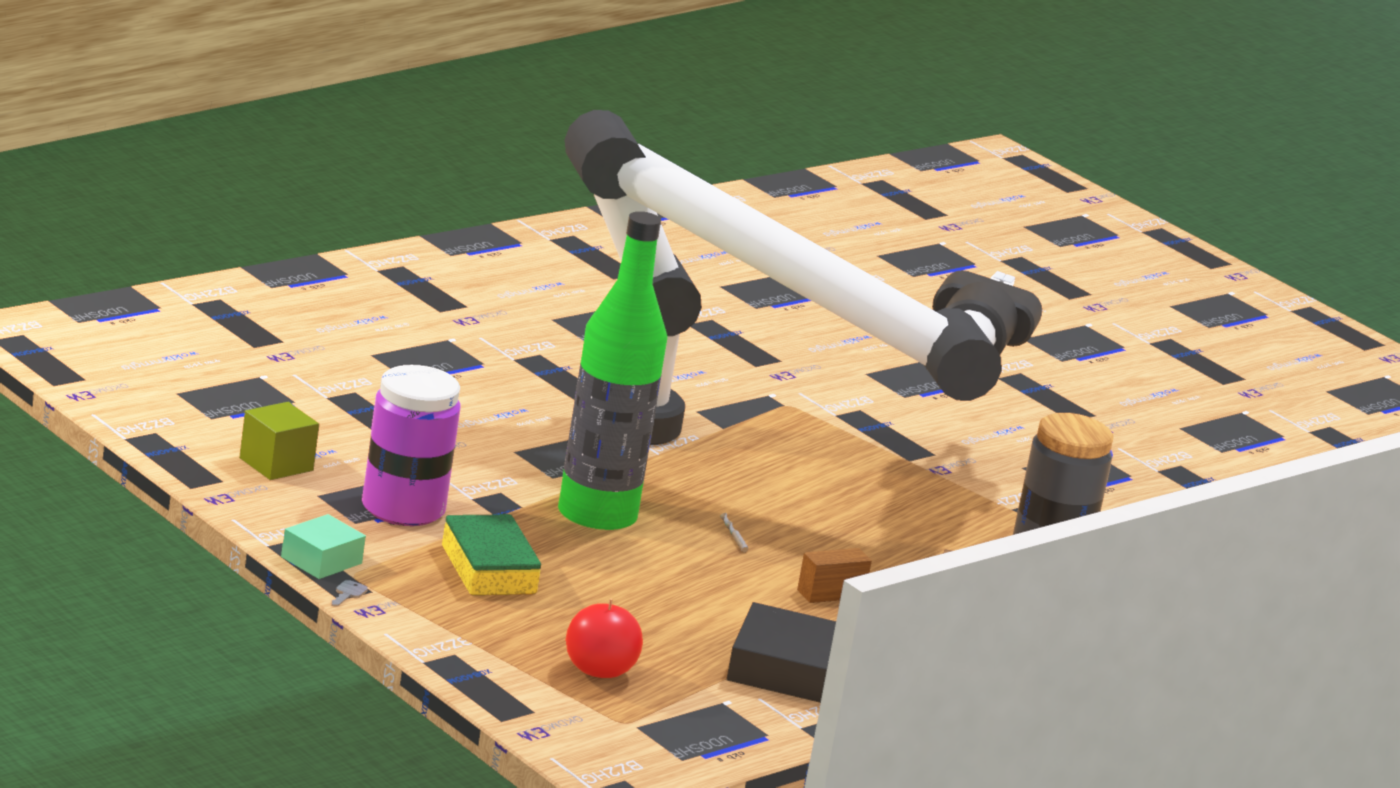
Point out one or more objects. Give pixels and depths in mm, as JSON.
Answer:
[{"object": "jar", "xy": [1064, 471], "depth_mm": 3745}, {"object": "cube", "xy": [279, 440], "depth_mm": 3732}]

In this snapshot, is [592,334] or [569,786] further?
[592,334]

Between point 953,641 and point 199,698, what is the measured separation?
73.84 inches

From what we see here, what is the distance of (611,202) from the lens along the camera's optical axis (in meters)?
3.836

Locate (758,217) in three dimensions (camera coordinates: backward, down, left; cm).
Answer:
(-378.7, -16.6, -5.5)

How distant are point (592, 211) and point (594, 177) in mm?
670

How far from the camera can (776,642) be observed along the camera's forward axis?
3533mm

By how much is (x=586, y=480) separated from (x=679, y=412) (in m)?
0.231

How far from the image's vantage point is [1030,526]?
3.781 meters

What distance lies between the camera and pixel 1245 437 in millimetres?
4185

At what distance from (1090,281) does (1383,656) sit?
42.62 inches

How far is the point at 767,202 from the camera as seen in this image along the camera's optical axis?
15.022ft

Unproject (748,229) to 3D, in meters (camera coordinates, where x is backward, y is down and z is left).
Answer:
(-3.780, -0.154, -0.046)

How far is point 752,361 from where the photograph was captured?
4.166 meters

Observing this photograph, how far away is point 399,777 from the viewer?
184.24 inches

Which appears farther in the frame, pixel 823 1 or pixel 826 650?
pixel 823 1

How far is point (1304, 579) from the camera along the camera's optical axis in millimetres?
3368
